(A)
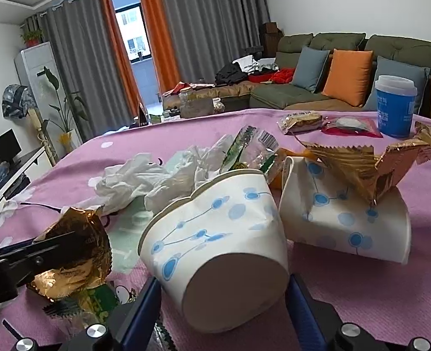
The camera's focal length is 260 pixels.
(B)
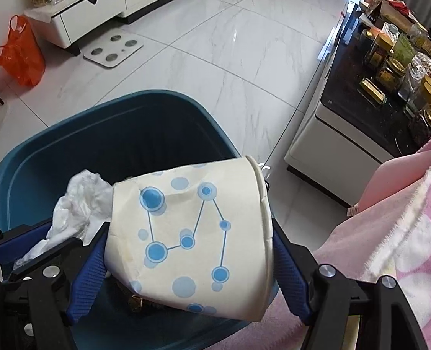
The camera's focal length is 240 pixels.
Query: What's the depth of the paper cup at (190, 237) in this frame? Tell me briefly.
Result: The camera is 0.10m from the paper cup at (190, 237).
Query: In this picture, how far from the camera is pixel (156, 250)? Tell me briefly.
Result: Roughly 0.10m.
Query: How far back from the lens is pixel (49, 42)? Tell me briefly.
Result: 1.08m from the camera.
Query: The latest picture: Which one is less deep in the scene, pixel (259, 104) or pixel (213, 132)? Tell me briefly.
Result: Pixel (213, 132) is closer.
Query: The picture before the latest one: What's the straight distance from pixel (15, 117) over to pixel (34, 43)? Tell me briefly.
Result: Close to 1.16m.
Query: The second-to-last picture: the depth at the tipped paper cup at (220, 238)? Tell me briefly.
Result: Roughly 0.10m.
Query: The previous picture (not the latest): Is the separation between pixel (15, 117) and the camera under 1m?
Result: no
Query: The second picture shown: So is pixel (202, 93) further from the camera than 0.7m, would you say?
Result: yes
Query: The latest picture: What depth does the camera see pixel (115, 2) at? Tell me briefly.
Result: Depth: 1.05m.
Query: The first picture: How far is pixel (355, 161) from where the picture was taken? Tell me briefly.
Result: Looks like 0.12m.
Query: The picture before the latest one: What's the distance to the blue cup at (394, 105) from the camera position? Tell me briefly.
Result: Depth: 0.26m.
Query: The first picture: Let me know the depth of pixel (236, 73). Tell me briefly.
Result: Estimated at 2.81m.
